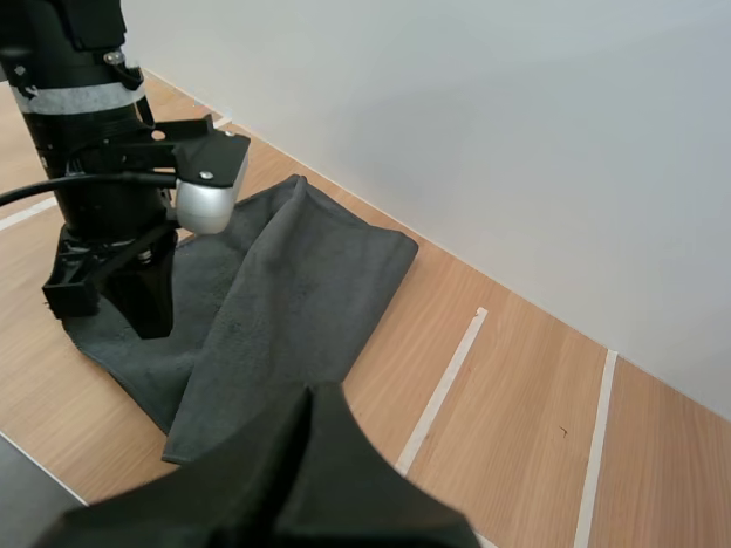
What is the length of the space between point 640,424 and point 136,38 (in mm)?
836

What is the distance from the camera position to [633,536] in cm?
40.2

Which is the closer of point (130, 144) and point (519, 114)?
point (130, 144)

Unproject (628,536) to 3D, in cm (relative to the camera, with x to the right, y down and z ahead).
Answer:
(23.7, 23.7, 40.1)

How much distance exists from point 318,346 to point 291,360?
0.03 m

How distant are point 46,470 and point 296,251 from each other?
0.980ft

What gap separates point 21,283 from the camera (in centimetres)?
40.4

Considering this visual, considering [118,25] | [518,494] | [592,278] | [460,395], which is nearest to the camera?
[118,25]

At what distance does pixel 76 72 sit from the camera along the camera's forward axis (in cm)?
23.1

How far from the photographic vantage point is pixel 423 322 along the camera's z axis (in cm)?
50.5

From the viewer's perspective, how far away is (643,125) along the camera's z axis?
406 millimetres

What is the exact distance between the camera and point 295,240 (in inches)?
20.83

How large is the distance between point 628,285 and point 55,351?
565mm

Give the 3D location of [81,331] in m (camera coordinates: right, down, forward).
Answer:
(-0.244, 0.050, 0.387)

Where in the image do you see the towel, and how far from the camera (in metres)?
(281, 298), 0.466 metres

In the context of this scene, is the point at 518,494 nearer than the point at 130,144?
No

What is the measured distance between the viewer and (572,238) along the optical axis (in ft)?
1.64

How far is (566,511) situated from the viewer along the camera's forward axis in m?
0.40
